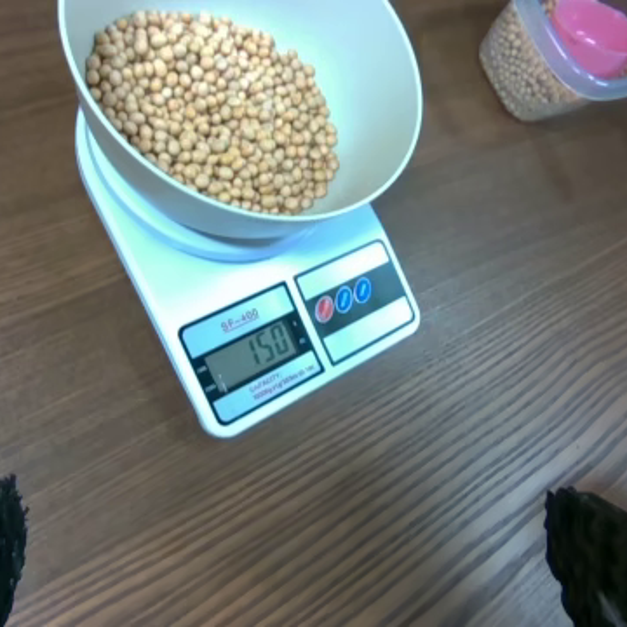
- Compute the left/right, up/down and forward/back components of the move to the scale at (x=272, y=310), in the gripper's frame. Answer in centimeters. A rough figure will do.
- left: 1 centimetre / down: 6 centimetres / forward: 21 centimetres
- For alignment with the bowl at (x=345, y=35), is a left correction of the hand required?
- no
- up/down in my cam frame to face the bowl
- up
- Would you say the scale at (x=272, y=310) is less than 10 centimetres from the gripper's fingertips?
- no
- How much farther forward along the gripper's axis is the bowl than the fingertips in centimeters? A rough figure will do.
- 27 centimetres
